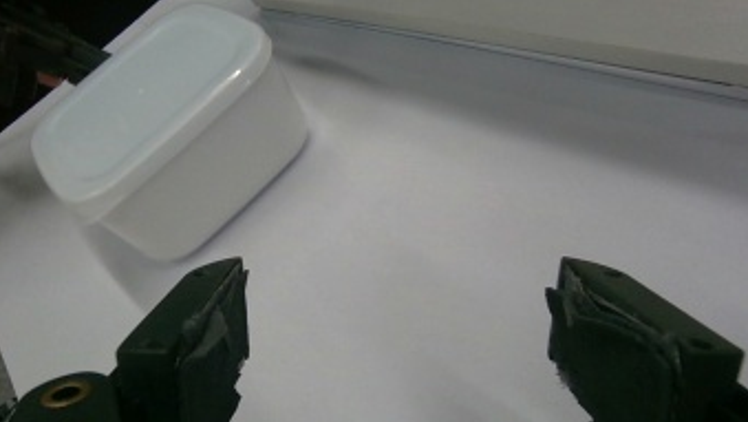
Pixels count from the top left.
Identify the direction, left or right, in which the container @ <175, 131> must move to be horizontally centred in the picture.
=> right
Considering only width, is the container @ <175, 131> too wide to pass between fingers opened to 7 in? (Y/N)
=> N
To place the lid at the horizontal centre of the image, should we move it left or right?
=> right
